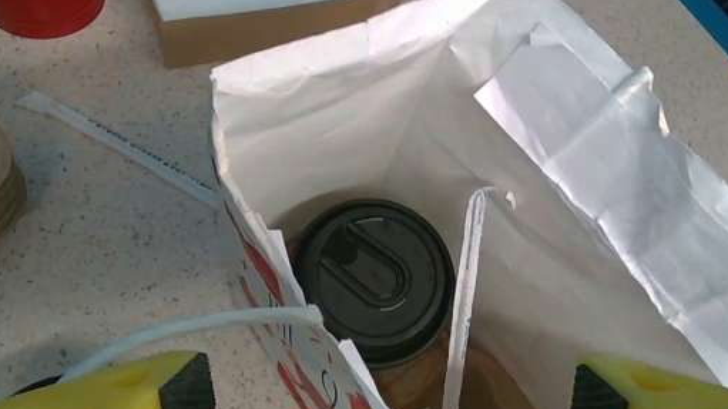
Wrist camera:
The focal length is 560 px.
Can you confirm the bag @ <352, 107> lies to the right of the end effector? Format: JSON
=> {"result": false}
Find the takeout coffee. Give the pixel, then the depth in metres. Format: JSON
=> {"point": [373, 270], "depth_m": 0.284}
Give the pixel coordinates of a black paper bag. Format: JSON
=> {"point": null}
